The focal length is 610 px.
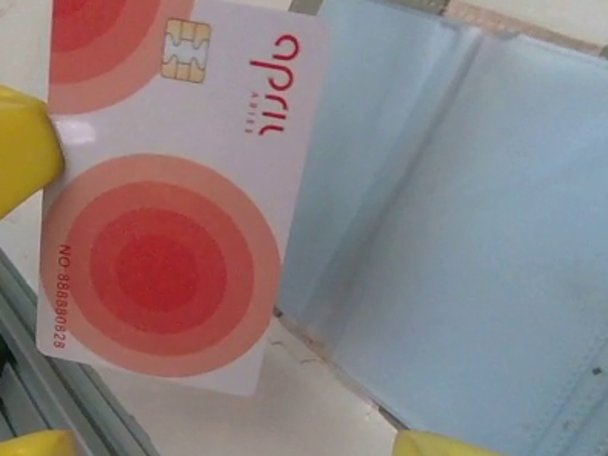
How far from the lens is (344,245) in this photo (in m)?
0.176

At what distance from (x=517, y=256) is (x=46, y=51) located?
31.9 cm

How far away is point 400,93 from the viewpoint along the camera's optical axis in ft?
0.573

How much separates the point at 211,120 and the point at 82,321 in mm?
54

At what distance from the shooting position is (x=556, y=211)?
13.7 cm

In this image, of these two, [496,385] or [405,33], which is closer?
[496,385]

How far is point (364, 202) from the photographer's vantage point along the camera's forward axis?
172mm

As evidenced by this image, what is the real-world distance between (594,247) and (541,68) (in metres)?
0.046

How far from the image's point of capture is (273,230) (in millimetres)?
121

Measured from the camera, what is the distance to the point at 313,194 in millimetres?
187

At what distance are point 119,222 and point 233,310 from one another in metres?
0.030

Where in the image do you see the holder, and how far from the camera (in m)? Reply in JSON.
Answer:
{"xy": [508, 228], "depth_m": 0.144}

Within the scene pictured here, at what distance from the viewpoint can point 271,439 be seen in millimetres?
193

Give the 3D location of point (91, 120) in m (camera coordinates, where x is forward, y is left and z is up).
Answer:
(0.118, 0.043, 0.022)

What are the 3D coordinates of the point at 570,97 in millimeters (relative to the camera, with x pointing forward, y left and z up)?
(142, -58, 28)

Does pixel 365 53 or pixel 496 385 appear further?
pixel 365 53

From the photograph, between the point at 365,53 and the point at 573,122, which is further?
the point at 365,53

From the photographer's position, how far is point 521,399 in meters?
0.139

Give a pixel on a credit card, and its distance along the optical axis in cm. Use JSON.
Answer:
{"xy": [168, 228], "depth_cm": 12.4}
